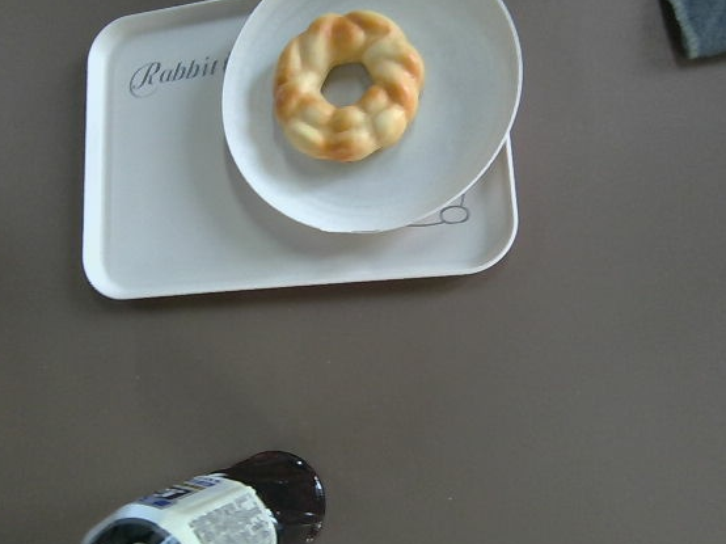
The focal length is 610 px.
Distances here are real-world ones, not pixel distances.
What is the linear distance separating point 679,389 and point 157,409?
1.080 ft

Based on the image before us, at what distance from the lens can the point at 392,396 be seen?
0.383 m

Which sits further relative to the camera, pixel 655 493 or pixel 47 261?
pixel 47 261

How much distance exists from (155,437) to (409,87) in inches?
11.32

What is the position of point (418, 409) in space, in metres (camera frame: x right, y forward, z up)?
(0.035, 0.379, -0.086)

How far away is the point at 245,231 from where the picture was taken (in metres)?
0.422

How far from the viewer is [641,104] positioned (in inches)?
15.12

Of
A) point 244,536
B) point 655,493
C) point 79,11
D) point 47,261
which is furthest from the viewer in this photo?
point 79,11

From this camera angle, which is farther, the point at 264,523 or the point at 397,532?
the point at 397,532

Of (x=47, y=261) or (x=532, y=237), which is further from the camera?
(x=47, y=261)

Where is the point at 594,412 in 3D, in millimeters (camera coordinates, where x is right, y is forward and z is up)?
(136, 360, -82)

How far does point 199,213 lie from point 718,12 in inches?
14.13

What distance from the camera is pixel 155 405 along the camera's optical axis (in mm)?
413

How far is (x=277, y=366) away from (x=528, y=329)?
0.163 metres

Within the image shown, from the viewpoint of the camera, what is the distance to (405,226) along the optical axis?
0.378m

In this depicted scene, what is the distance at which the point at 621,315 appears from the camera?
0.366 m

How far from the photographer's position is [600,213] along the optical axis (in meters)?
0.378

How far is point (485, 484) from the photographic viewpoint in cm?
36.4

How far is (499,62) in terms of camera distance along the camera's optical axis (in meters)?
0.389

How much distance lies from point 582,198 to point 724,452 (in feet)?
0.541

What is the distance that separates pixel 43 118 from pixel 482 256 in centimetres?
35.8

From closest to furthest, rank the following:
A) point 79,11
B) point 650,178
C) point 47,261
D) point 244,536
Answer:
point 244,536 → point 650,178 → point 47,261 → point 79,11

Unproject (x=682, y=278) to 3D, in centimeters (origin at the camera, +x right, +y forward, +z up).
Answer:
(18.8, 36.3, -0.4)
